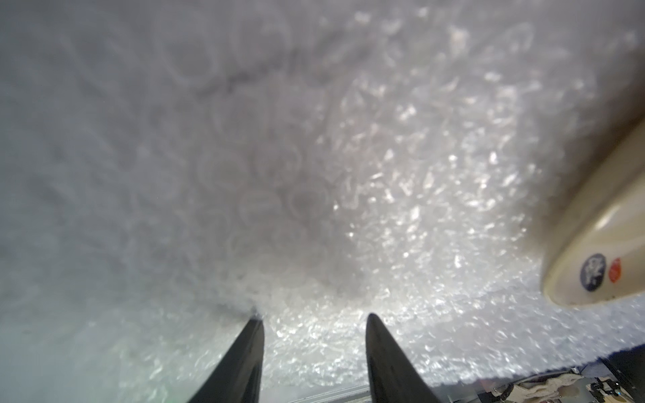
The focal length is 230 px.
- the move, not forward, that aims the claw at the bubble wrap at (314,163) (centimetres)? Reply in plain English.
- Roughly 0.1 centimetres left and 7.2 centimetres up.
